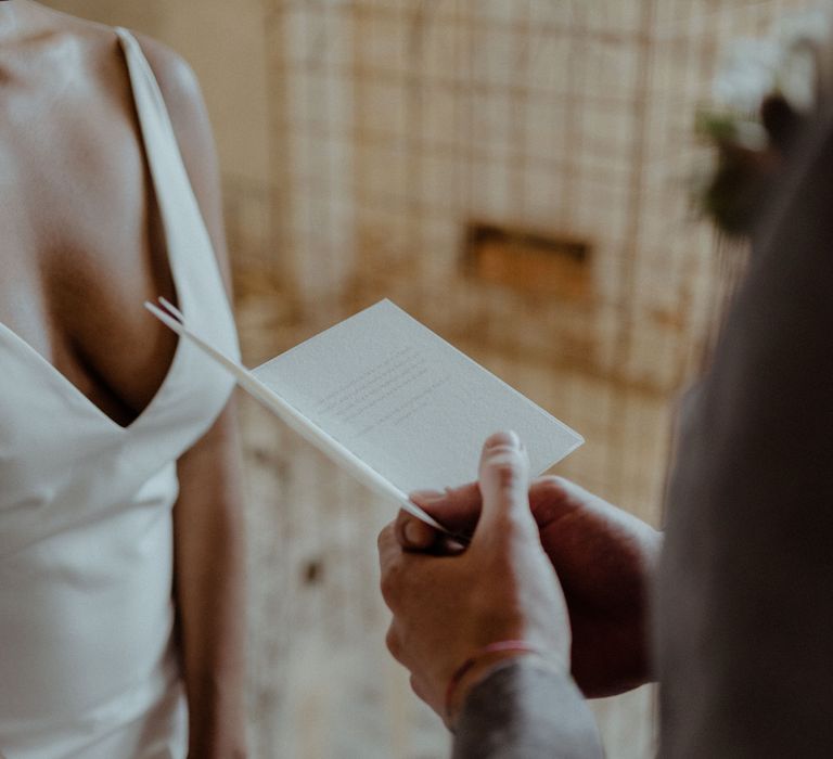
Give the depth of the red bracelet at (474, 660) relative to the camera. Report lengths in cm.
Roughly 94.3 cm

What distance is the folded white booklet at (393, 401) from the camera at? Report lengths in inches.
Roughly 41.4 in

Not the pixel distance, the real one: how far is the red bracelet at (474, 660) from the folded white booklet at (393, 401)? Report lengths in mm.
Roughly 185 mm

